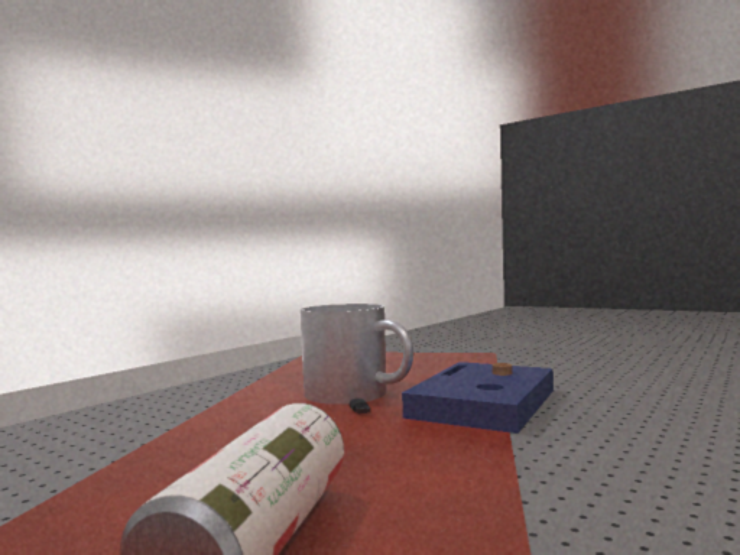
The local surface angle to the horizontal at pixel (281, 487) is 61 deg.
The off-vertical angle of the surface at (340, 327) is 0 deg.
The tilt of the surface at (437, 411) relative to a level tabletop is 90 deg.
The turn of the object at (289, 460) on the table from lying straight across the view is 76 deg.
